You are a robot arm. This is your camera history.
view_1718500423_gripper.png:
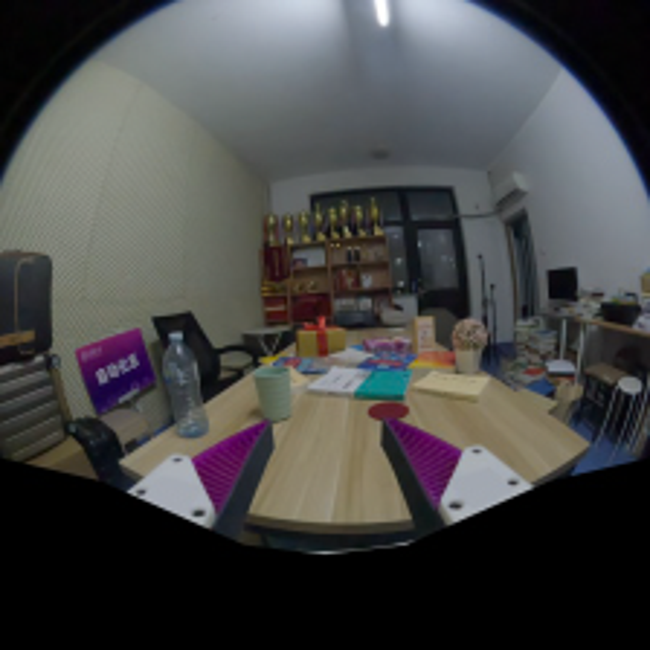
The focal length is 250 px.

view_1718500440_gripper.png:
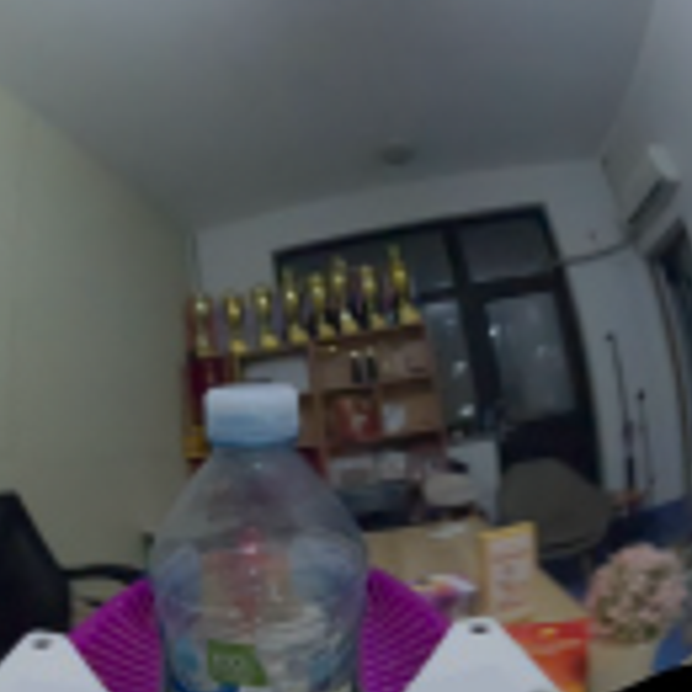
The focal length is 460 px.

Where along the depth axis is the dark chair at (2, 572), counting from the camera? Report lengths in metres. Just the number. 1.10
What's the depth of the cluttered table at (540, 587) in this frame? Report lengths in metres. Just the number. 0.64
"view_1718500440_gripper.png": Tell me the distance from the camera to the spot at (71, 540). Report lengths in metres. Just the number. 1.84
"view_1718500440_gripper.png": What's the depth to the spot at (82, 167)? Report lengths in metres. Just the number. 2.41
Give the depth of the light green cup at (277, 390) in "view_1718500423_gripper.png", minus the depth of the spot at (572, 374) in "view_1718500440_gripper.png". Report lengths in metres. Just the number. -2.80
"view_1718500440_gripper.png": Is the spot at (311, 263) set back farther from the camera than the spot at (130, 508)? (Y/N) Y
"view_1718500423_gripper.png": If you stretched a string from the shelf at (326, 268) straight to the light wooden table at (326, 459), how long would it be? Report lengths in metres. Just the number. 3.35
